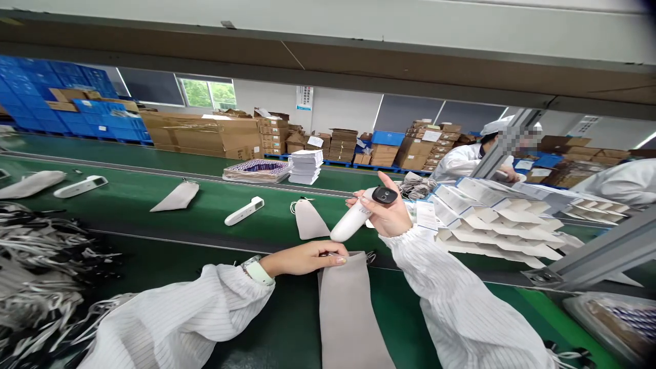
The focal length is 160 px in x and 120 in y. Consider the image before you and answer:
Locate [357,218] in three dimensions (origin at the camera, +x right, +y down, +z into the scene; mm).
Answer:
(40, 70, 259)

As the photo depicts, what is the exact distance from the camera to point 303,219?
1.462 feet

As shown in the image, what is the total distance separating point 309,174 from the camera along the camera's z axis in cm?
69.1

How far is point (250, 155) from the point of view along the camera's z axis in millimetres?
1297

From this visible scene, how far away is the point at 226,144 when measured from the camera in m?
1.01

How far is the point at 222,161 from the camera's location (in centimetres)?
110.7

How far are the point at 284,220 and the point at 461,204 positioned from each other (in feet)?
1.68

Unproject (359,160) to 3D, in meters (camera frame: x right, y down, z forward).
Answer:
(0.573, -0.718, 3.370)

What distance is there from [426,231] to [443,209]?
0.35 m

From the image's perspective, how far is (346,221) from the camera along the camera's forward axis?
0.27 meters

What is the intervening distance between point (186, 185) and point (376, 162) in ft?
10.39

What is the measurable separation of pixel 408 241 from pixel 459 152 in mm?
1028

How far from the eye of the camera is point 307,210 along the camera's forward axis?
47.3cm

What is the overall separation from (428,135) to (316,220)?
3252 mm

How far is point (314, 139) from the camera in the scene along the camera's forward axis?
10.088 ft

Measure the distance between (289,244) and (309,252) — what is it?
0.15 meters

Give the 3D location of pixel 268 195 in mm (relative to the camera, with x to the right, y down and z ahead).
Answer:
(-246, 49, 613)

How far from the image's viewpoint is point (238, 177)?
0.67m
